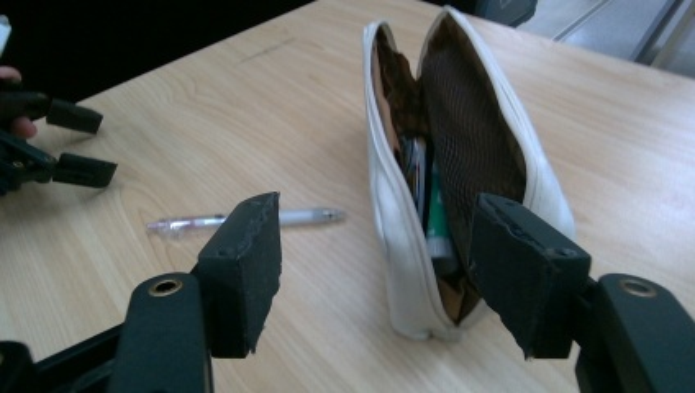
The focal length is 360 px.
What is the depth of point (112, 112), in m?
0.383
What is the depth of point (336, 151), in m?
0.317
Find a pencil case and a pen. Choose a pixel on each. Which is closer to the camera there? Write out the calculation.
Pencil case: pixel (448, 112), depth ≈ 22.8 cm
Pen: pixel (315, 216), depth ≈ 26.1 cm
Compare the depths: 22.8 < 26.1
Closer to the camera: pencil case
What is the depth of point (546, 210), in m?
0.139
